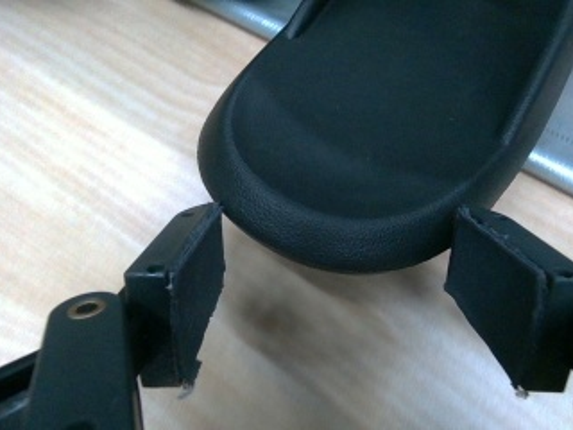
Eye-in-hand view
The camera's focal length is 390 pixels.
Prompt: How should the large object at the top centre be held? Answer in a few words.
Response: Evenly, by its two sides.

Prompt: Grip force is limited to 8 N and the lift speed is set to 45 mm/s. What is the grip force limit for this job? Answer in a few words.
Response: 8 N

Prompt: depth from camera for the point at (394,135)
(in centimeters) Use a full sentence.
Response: The distance between the lens and the point at (394,135) is 12.1cm.

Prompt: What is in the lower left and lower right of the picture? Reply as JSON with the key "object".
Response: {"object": "gripper fingers"}

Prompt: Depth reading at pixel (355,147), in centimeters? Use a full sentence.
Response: Measured from the camera, pixel (355,147) is 11.7cm away.

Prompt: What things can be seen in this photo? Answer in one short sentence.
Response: A black rounded object with a raised textured rim, two black gripper fingers, parts of a silvery object and a light wood-grain surface.

